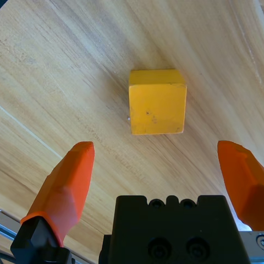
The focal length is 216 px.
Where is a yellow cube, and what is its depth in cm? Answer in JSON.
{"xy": [157, 101], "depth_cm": 15.4}
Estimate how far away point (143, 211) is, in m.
0.076
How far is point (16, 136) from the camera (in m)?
0.204
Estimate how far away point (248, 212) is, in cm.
10.9
